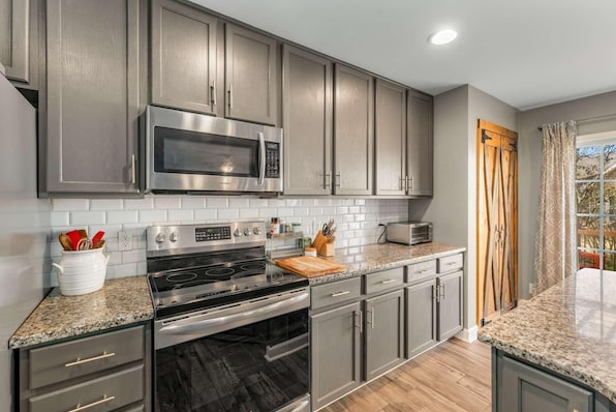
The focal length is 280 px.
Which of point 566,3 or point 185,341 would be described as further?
point 566,3

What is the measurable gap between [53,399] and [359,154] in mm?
2251

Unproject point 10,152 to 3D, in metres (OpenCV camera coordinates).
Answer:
(-1.00, -0.18, 0.93)

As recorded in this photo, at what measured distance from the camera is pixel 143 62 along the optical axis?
1464mm

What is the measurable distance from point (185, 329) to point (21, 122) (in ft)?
3.40

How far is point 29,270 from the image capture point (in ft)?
3.63

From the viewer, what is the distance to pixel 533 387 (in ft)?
2.97

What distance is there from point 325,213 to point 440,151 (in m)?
1.44

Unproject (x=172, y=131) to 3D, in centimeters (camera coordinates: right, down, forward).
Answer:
(-74, -40, 148)

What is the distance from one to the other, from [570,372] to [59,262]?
7.01 ft

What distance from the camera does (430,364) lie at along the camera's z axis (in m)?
2.36

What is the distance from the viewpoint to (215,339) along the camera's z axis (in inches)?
52.4

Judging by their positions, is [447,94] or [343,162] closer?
[343,162]

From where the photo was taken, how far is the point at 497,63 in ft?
7.42

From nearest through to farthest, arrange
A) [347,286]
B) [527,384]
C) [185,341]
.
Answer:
1. [527,384]
2. [185,341]
3. [347,286]

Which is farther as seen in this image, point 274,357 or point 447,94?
point 447,94

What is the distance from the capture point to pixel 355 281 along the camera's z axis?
6.24 ft

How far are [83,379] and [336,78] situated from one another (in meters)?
2.33

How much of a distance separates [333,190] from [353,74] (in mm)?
1031

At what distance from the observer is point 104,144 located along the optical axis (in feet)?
4.50

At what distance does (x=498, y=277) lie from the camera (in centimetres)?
307

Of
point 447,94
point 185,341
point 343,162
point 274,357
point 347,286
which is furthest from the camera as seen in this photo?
point 447,94

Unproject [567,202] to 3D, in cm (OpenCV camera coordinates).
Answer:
(287, -4, 307)
